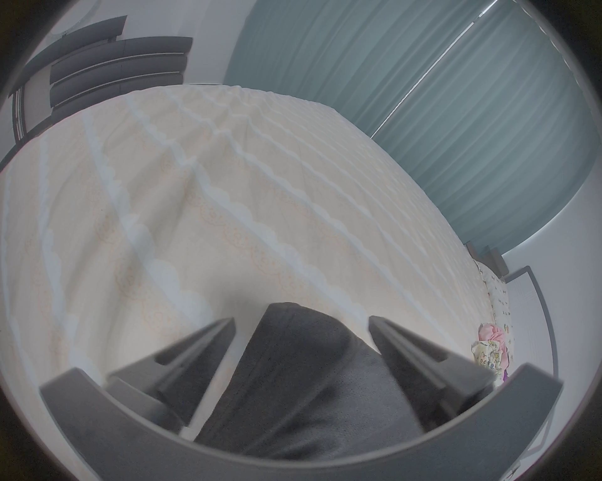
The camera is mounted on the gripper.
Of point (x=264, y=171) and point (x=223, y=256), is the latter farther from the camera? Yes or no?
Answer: no
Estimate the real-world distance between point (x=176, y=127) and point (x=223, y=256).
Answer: 7.7 inches
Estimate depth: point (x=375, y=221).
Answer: 9.8 inches
